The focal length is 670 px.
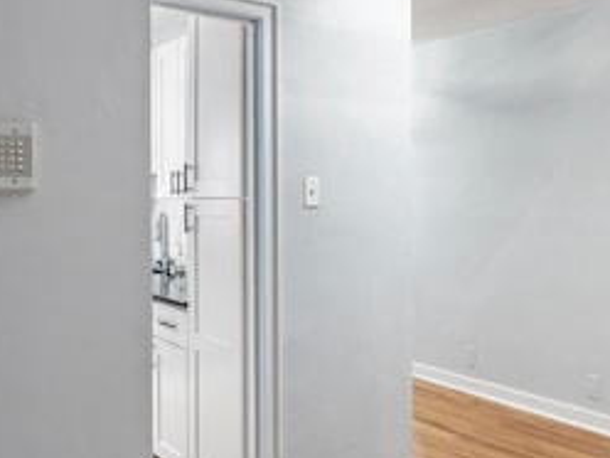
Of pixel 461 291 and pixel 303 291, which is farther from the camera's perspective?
pixel 461 291

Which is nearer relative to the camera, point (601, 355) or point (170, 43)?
point (170, 43)

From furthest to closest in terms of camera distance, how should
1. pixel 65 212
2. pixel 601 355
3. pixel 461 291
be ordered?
pixel 461 291
pixel 601 355
pixel 65 212

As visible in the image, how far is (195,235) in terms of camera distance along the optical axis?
3.03m

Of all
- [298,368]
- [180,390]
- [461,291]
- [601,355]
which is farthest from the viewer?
[461,291]

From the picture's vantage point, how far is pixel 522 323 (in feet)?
14.3

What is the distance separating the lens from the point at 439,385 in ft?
16.1

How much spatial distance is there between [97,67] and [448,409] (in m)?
3.69

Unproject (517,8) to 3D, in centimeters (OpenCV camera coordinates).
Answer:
(129, -133, 410)

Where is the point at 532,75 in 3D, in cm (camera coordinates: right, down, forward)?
(145, -97, 429)

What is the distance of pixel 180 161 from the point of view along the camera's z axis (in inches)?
127

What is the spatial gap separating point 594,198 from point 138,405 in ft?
11.2

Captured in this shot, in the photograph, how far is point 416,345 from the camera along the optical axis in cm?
512

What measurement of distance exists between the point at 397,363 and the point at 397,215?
0.65m

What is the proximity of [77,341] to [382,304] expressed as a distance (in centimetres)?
183

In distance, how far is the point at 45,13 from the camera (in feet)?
3.95

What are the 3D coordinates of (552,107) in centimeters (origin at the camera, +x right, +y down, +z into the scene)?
(154, -75, 419)

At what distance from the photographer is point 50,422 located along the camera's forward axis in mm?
1200

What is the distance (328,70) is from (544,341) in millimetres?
2505

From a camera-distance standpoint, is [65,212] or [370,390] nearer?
[65,212]

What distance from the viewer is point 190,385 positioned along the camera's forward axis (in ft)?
10.0

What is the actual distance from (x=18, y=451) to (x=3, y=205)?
44 cm

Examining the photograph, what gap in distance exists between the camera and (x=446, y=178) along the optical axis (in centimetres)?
489
